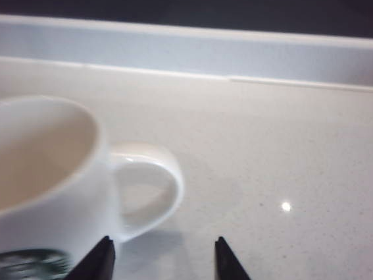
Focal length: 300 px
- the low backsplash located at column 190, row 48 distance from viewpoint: 36.1 cm.
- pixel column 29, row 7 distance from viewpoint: 38.5 cm.
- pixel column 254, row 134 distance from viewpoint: 29.0 cm.
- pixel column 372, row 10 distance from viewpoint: 31.2 cm.
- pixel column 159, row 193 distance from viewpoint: 23.5 cm.
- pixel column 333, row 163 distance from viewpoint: 25.9 cm.
